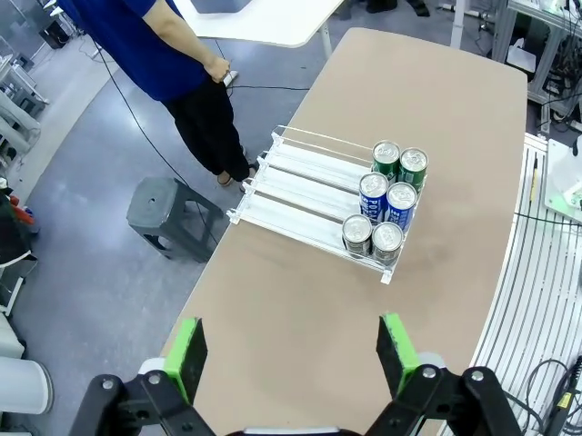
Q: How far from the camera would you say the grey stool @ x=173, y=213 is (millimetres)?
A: The depth is 1418 mm.
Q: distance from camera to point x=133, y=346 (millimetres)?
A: About 1602 mm.
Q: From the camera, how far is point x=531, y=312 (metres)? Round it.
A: 0.63 m from the camera.
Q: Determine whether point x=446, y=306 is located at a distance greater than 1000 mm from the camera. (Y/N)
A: N
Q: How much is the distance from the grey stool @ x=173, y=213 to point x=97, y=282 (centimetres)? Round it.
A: The distance is about 92 cm.
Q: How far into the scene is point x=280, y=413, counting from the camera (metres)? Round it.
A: Its depth is about 0.57 m.
